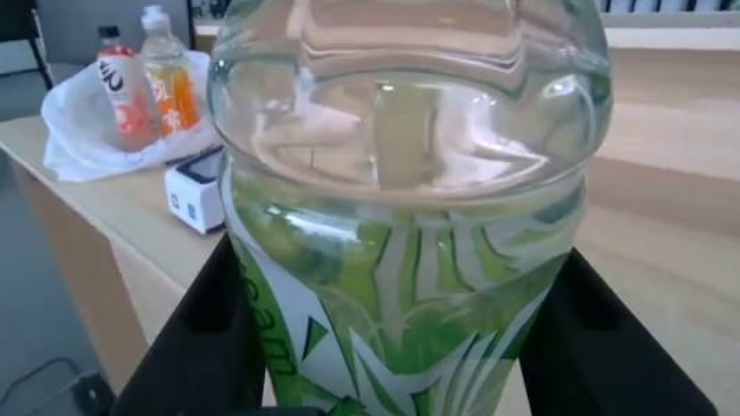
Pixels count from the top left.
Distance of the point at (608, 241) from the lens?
About 16.2 inches.
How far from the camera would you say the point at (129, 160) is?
28.4 inches from the camera.
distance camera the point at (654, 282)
I'd estimate 14.1 inches.
